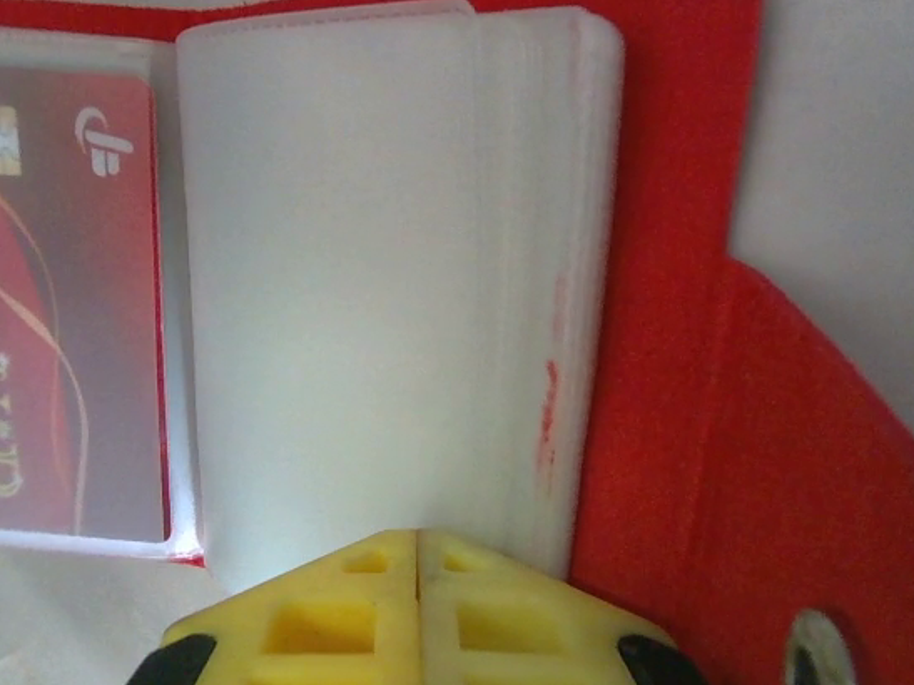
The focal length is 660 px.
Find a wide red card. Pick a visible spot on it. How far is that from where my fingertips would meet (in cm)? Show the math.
Where the fingertips would meet: at (417, 562), depth ≈ 9.4 cm
Wide red card: at (19, 248), depth ≈ 10.8 cm
Forward = object depth − fingertip depth = 10.8 − 9.4 = 1.4 cm
Right of the fingertips ≈ -6.6 cm
Down from the fingertips ≈ -4.7 cm
Straight-line distance = √(forward² + right² + down²) = √(1.4² + (-6.6)² + (-4.7)²) = 8.2 cm
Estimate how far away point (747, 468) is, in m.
0.065
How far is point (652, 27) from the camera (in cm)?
6.8
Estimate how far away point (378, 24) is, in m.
0.078
